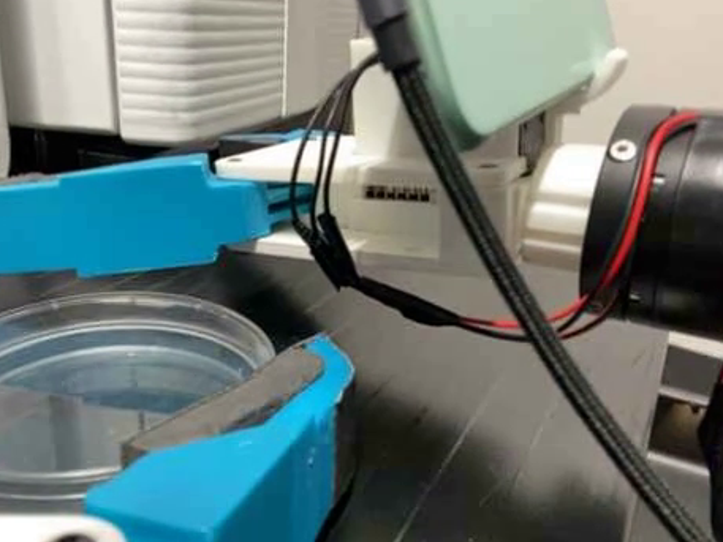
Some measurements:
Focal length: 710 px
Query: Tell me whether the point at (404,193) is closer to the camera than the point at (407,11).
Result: No
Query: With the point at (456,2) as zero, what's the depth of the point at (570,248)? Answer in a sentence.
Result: The point at (570,248) is 59 millimeters farther back.
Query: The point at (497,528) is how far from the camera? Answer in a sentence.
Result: I'd estimate 174 millimeters.
